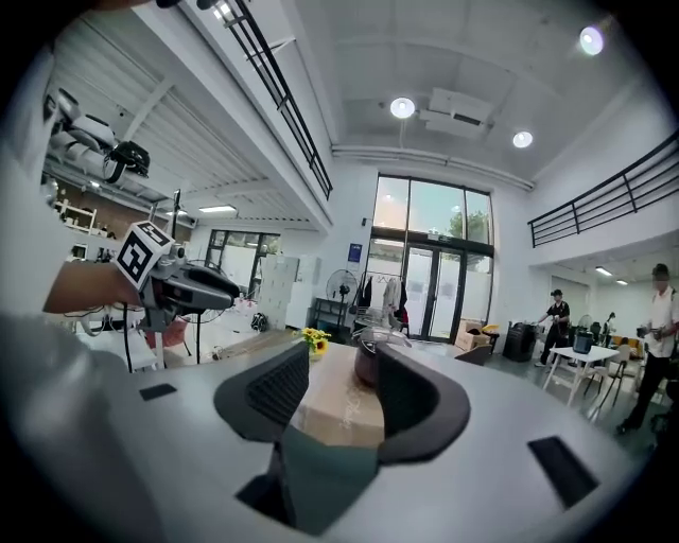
**Question:** Of the surface at (451, 328) and the rice cooker at (365, 362), which lies nearer to the camera?
**Answer:** The rice cooker at (365, 362) is nearer.

**Question:** What's the depth of the surface at (422, 229) in this frame? (Unit: m)
**Answer:** I'd estimate 3.96 m.

**Question:** Note to self: check how much farther the surface at (226, 246) is from the camera than the surface at (406, 153). (Unit: m)
**Answer:** It's 1.31 m farther away.

**Question:** Is the surface at (338, 267) at less than 3 m from the camera?
**Answer:** no

**Question:** If you measured straight from the surface at (451, 328) to the rice cooker at (365, 362) with a ruler, what would you get? (Unit: m)
**Answer:** Somewhere around 4.24 m.

**Question:** The surface at (359, 125) — depth? (Unit: m)
**Answer:** 3.74 m, roughly.

**Question:** Less than 7.1 m between the lens and the surface at (318, 129)?
**Answer:** yes

**Question:** If you measured straight from the surface at (406, 153) to the surface at (422, 229) with a ruler, what would you get? (Unit: m)
**Answer:** They're about 2.13 m apart.

